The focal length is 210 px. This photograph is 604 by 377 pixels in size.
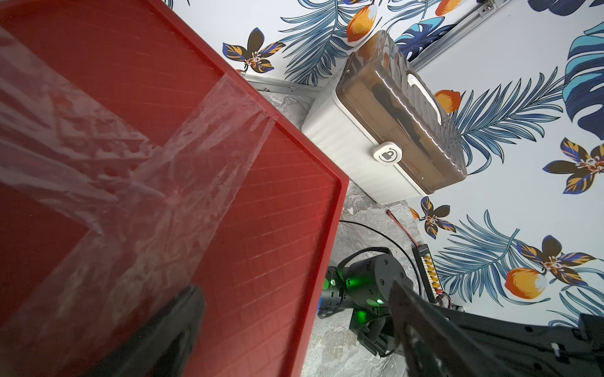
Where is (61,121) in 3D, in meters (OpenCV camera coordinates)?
(-0.102, -0.023, 0.091)

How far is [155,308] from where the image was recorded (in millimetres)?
90

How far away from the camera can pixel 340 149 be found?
49.4 cm

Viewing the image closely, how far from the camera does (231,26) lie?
0.377 metres

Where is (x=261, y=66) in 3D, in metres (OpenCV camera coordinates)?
(-0.080, -0.238, 0.479)

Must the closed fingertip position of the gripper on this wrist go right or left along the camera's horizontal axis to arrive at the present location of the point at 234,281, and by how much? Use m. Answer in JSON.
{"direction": "left", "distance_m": 0.034}

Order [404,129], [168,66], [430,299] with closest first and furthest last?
[168,66] < [404,129] < [430,299]

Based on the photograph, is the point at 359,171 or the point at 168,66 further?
the point at 359,171

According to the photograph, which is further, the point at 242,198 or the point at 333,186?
the point at 333,186

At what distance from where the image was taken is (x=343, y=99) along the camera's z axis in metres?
0.405

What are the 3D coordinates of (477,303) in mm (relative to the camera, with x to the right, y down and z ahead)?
(562, 367, 658)

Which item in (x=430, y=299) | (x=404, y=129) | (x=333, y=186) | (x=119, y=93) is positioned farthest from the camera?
(x=430, y=299)

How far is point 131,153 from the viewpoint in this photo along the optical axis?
0.339 ft

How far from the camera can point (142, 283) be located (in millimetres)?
91

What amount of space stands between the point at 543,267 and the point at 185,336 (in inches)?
33.03

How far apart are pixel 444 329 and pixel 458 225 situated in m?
0.764

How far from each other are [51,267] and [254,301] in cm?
8.3

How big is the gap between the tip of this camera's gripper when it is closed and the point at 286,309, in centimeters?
3.5

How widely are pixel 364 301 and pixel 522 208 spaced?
0.597m

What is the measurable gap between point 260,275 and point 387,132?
385 millimetres

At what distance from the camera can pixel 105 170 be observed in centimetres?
9.6

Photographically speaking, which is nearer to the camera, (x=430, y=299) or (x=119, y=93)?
(x=119, y=93)

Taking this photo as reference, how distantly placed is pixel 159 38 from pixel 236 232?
0.123 meters

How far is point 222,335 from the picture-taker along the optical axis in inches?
3.95

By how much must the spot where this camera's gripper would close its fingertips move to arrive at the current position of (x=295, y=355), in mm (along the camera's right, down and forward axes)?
(-1, 39, 18)

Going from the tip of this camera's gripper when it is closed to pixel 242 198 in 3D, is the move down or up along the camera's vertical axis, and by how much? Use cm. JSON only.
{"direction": "up", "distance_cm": 3.9}

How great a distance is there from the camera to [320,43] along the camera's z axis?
484 millimetres
